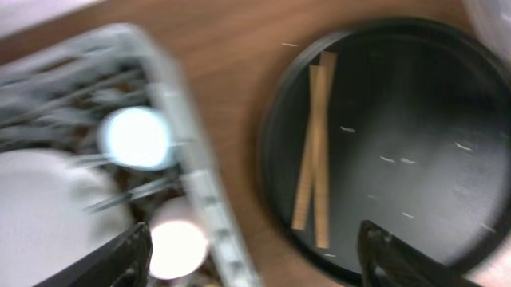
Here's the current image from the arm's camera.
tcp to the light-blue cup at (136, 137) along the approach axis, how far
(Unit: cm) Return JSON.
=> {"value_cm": 15.5}
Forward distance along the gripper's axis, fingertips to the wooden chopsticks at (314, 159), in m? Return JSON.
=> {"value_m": 0.233}
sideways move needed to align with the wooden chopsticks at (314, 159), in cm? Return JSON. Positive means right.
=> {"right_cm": 7.9}
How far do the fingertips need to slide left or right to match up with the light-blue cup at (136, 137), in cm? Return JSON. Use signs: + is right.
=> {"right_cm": -11.4}
